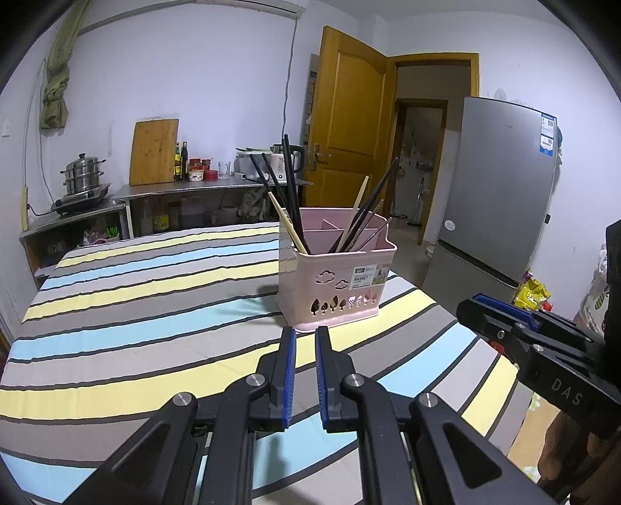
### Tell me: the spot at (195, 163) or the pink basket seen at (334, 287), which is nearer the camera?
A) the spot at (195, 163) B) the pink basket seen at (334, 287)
B) the pink basket seen at (334, 287)

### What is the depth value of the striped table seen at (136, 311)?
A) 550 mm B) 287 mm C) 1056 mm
B) 287 mm

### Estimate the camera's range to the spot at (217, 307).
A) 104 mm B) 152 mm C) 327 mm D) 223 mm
C) 327 mm

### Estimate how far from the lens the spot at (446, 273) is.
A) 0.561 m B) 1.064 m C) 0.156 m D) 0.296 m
B) 1.064 m

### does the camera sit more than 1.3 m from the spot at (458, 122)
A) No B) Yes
B) Yes

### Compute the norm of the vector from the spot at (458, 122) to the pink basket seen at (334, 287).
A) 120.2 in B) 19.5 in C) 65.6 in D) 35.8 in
A) 120.2 in

